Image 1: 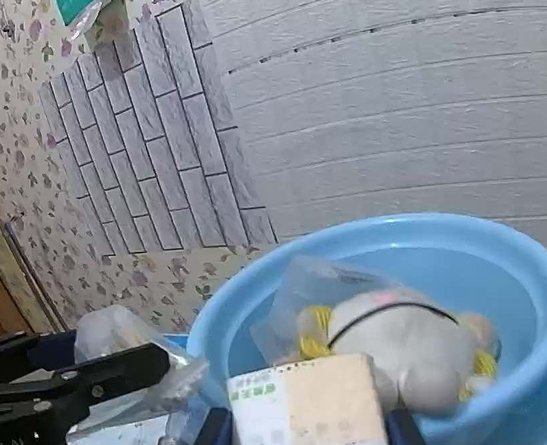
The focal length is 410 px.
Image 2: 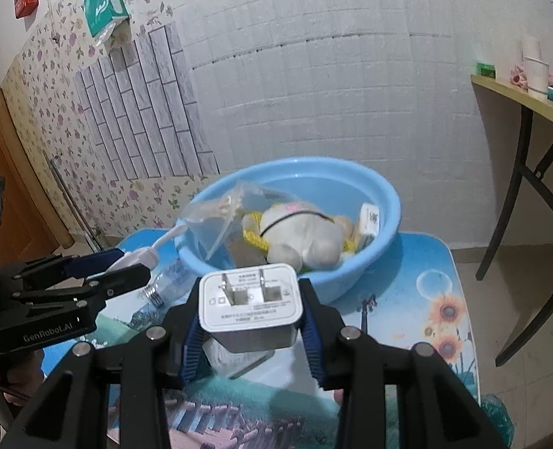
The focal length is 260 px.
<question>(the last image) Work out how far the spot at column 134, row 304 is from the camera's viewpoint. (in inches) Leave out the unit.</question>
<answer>12.3</answer>
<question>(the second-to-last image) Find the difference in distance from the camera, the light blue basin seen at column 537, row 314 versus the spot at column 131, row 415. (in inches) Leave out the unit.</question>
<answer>1.6</answer>
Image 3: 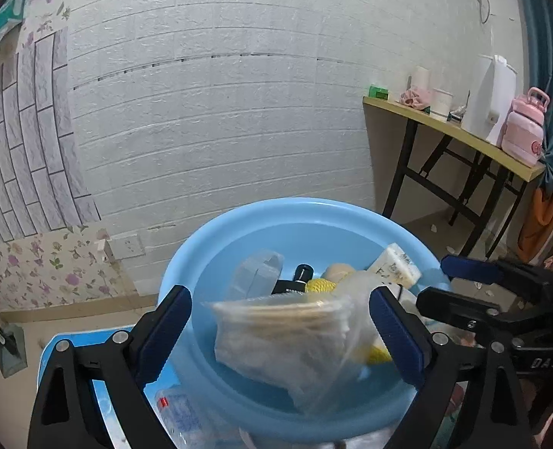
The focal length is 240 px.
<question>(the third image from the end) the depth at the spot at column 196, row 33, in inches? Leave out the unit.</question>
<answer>31.7</answer>
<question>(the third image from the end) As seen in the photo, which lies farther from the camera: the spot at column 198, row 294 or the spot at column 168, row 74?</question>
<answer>spot at column 198, row 294</answer>
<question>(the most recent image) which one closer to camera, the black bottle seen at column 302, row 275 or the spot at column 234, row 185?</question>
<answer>black bottle seen at column 302, row 275</answer>
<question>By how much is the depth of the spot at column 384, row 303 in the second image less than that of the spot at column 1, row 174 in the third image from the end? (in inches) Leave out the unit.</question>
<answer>43.2</answer>
